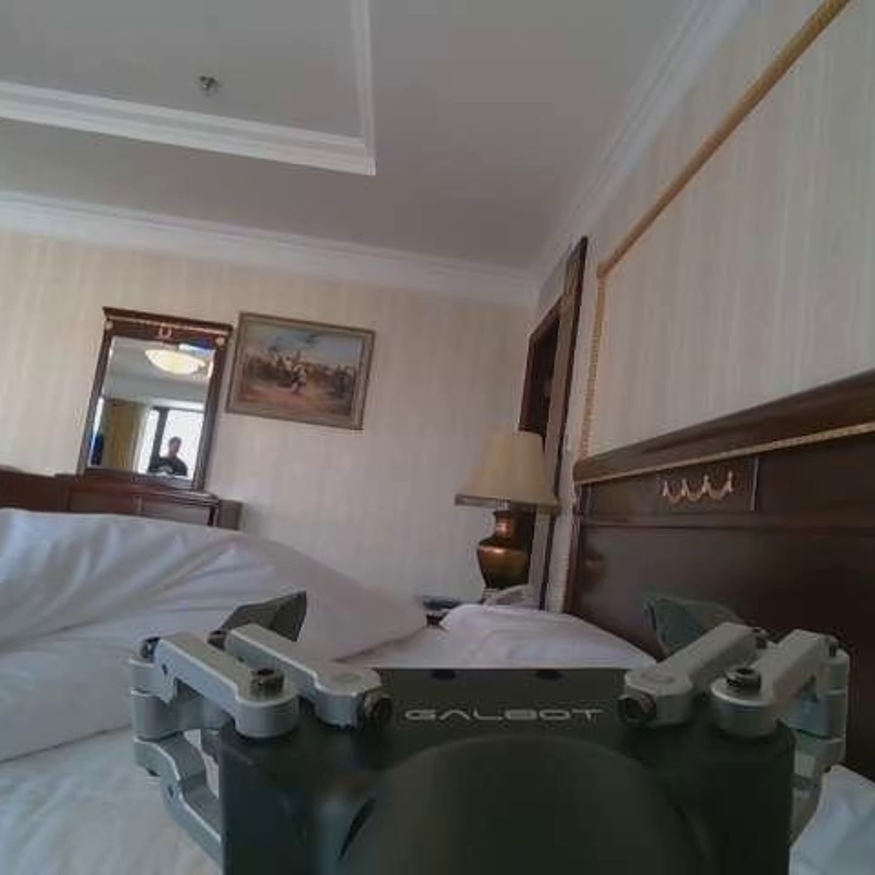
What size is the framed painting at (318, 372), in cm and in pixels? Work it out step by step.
Actual size ≈ 78.3 cm
Edges: (234, 361), (368, 380)
Apparent size = √((368 − 234)² + (380 − 361)²) = 135 px
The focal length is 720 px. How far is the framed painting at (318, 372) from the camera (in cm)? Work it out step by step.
Distance = focal length × actual size / apparent size = 720 × 78.3 / 135 = 417.6 cm
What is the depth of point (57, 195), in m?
4.063
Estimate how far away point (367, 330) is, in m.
4.231
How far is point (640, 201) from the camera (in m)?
2.424
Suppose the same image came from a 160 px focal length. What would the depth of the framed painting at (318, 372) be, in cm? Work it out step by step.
Distance = focal length × actual size / apparent size = 160 × 78.3 / 135 = 92.8 cm
